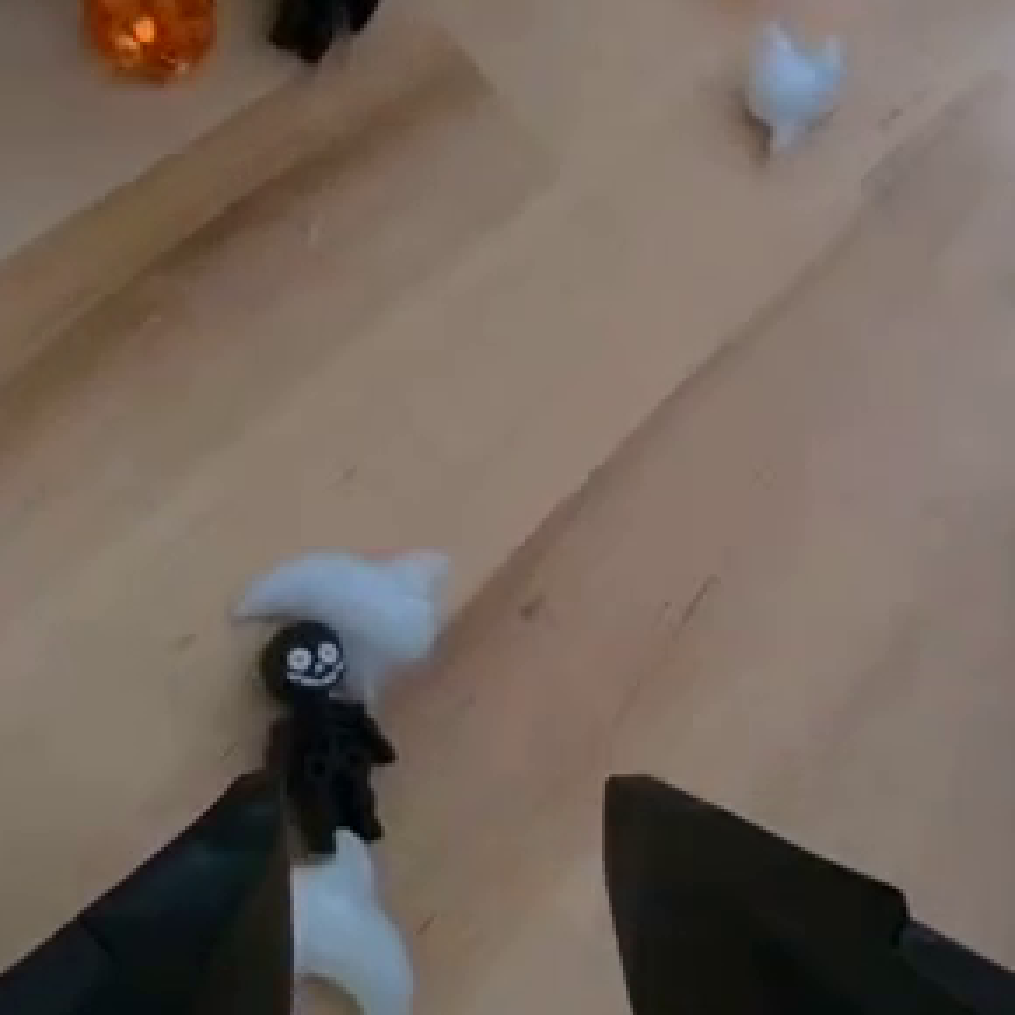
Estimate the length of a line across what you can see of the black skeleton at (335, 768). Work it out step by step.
Physical size ~ 3.5 cm
Opposite edges: (274, 637), (370, 843)
Size in pixels = sqrt((370 - 274)**2 + (843 - 637)**2) = 227 px
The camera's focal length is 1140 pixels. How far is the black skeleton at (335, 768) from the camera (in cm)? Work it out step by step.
Distance from the camera = focal length * physical size / size in pixels = 1140 * 3.5 / 227 = 17.6 cm
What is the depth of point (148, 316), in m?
0.190
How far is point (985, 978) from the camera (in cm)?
6.6
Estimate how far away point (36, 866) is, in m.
0.163
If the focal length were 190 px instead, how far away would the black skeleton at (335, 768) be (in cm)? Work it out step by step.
Distance from the camera = focal length * physical size / size in pixels = 190 * 3.5 / 227 = 2.9 cm
